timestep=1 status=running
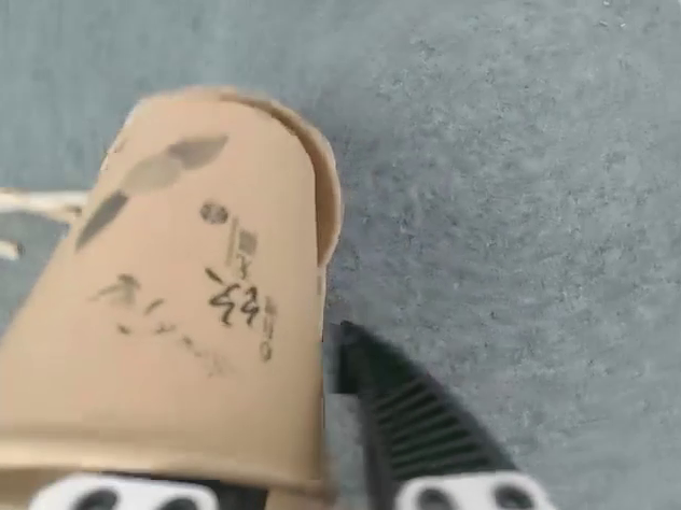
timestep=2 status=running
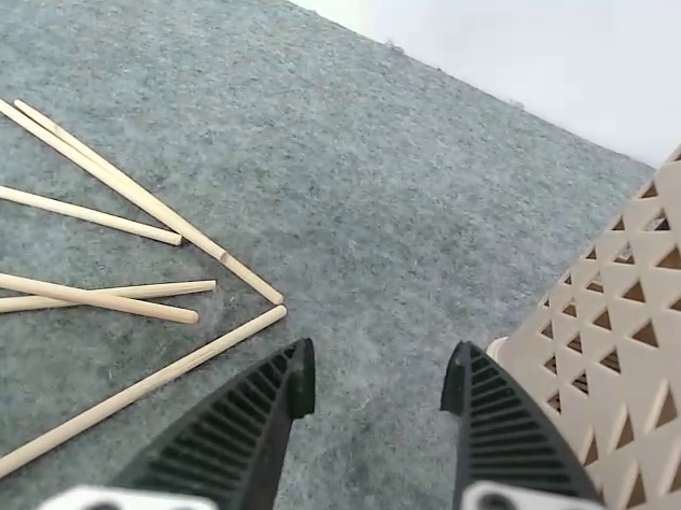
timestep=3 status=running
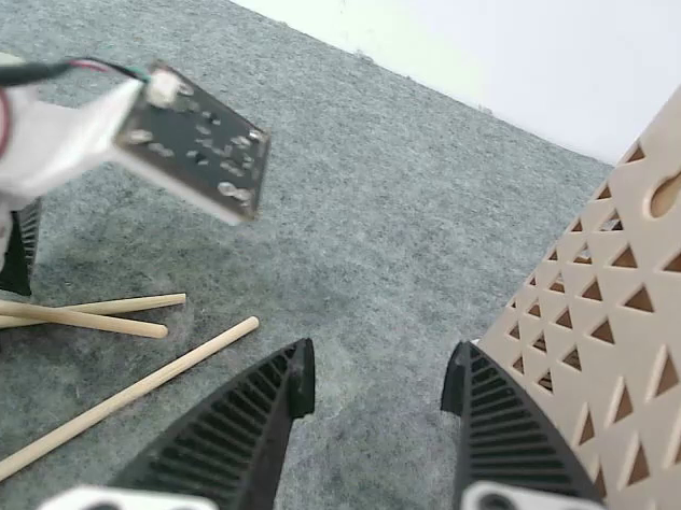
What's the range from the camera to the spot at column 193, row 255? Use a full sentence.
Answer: The estimated depth of the spot at column 193, row 255 from the camera is 217 millimetres.
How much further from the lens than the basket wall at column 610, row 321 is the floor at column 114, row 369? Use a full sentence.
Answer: How much farther the floor at column 114, row 369 is than the basket wall at column 610, row 321 from the camera: 54 millimetres.
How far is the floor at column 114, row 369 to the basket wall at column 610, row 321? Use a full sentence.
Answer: The 3D distance between the floor at column 114, row 369 and the basket wall at column 610, row 321 comes to 166 millimetres.
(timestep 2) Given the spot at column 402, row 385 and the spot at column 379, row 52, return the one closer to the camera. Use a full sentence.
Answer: Weighing the spot at column 402, row 385 against the spot at column 379, row 52 for camera distance, the nearer is the spot at column 402, row 385.
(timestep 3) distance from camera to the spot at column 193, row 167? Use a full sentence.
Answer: The spot at column 193, row 167 has a depth from the camera of 125 millimetres.
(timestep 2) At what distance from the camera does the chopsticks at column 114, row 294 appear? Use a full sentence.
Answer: The z-distance from the camera to the chopsticks at column 114, row 294 is 194 millimetres.
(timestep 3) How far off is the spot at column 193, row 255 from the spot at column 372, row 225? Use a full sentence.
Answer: The spot at column 193, row 255 lies at a distance from the spot at column 372, row 225 of about 89 millimetres.
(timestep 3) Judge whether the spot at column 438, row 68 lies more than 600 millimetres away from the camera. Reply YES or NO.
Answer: NO
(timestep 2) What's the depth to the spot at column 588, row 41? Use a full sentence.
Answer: Seen from the camera, the spot at column 588, row 41 lies at a depth of 296 millimetres.
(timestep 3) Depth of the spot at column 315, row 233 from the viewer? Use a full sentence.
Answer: The spot at column 315, row 233 has a depth from the camera of 238 millimetres.
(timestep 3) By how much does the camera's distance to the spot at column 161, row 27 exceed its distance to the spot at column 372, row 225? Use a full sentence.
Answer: From the viewpoint, the spot at column 161, row 27 is farther than the spot at column 372, row 225 by approximately 62 millimetres.
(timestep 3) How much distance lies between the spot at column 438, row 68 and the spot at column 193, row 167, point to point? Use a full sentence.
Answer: The straight-line distance between the spot at column 438, row 68 and the spot at column 193, row 167 is 255 millimetres.
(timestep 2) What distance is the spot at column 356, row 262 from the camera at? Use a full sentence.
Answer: The range from the camera to the spot at column 356, row 262 is 227 millimetres.
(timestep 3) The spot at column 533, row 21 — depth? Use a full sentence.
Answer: From where the picture was taken, the spot at column 533, row 21 is about 296 millimetres away.
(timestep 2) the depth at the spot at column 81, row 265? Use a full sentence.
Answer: The estimated depth of the spot at column 81, row 265 from the camera is 203 millimetres.
